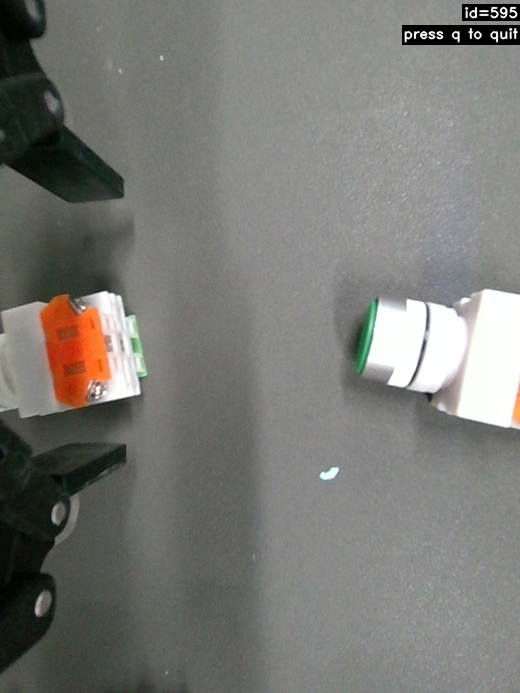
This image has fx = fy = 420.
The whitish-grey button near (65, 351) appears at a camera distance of 13.5cm.
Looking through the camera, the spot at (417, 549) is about 14.5cm away.
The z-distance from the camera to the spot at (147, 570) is 16.0cm.
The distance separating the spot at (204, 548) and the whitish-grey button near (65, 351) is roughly 8.8cm.
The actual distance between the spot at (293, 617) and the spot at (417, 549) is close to 5.2cm.
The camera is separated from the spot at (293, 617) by 15.1cm.
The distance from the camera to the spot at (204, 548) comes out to 15.7cm.
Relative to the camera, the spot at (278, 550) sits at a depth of 15.3cm.
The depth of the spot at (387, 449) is 14.7cm.
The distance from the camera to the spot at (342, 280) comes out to 15.1cm.
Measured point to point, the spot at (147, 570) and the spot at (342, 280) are 13.2cm apart.
